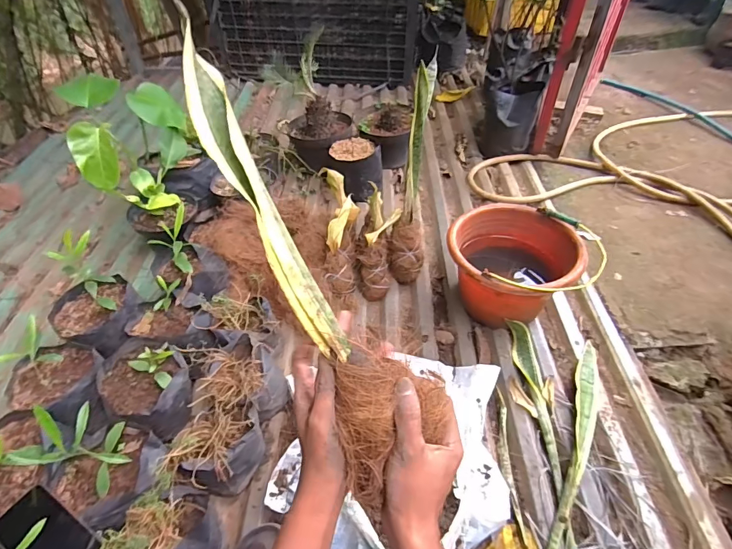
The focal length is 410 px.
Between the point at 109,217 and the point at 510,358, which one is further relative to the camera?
the point at 109,217

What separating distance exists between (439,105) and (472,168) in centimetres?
52.9

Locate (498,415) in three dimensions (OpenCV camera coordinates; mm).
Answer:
(265, 281, 822)

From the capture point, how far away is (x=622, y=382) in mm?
857

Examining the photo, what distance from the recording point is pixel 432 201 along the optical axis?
130.7 centimetres

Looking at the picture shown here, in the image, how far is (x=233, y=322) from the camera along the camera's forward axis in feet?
2.822

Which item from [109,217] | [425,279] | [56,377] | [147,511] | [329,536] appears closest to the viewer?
[329,536]

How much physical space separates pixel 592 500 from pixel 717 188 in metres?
1.349

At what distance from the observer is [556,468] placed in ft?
2.429

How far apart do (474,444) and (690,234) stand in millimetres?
971

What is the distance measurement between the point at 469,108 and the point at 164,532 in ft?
5.795

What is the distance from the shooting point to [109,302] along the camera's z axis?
0.844 meters

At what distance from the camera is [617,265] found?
1.083m

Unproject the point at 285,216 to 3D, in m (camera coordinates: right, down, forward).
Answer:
(-0.210, -0.153, 1.079)

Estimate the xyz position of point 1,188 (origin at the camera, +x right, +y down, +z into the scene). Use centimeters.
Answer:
(-115.5, -27.4, 130.4)

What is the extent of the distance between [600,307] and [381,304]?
52.2 centimetres

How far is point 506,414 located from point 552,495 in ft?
0.507

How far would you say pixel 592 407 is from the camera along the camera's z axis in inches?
31.95

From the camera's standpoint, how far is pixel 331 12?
177.6cm

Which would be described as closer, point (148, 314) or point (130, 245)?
point (148, 314)

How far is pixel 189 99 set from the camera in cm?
34.5

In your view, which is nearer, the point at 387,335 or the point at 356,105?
the point at 387,335

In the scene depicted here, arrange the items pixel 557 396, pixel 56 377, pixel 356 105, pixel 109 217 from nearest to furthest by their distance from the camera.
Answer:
pixel 56 377, pixel 557 396, pixel 109 217, pixel 356 105
